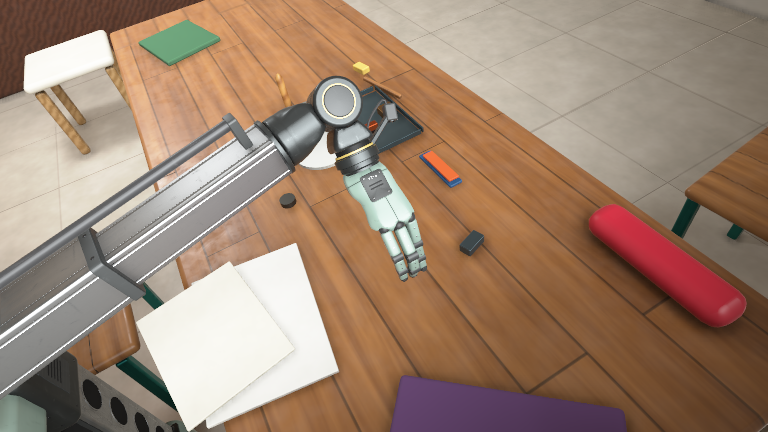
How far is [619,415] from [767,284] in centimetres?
133.8

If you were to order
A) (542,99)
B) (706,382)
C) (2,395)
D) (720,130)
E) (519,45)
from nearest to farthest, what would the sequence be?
(2,395), (706,382), (720,130), (542,99), (519,45)

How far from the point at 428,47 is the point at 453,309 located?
97.24 inches

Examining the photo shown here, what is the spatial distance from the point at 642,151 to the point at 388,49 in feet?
4.306

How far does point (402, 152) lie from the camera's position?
1098 mm

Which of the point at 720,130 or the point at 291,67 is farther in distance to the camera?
the point at 720,130

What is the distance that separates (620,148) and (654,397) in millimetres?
1674

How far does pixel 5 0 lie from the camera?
9.744 feet

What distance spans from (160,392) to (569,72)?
243.7 cm

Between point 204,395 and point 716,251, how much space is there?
1.761 metres

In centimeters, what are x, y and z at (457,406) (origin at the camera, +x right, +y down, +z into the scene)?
(10.7, 27.8, 66.6)

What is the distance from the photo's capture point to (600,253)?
2.726 feet

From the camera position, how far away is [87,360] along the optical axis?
114.4 centimetres

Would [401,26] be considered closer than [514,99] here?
No

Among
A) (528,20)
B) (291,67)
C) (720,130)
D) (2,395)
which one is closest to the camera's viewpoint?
(2,395)

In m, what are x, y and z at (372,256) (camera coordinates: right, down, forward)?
(-0.023, 0.080, 0.900)

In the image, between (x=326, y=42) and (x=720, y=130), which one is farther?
(x=720, y=130)

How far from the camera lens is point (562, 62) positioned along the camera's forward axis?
2600mm

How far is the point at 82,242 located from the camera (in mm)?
544

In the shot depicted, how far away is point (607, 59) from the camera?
8.389 feet

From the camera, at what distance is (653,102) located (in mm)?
2256

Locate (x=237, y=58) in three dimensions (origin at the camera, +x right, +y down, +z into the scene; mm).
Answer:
(-495, -532, 1545)

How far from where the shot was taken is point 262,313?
0.831 metres
